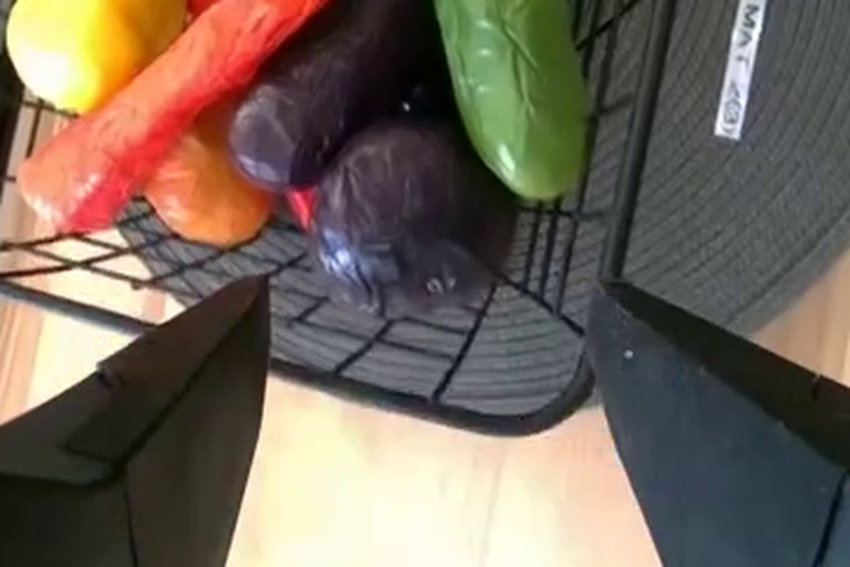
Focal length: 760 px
Prompt: If the wrist camera were remounted upside down, on which side of the yellow pepper at (99,10) would the gripper show up in its photos, right or left?
A) right
B) left
Response: B

Prompt: If the two vertical halves of the frame changed places, would the yellow pepper at (99,10) be found to the right of the centre line?
A) no
B) yes
Response: B

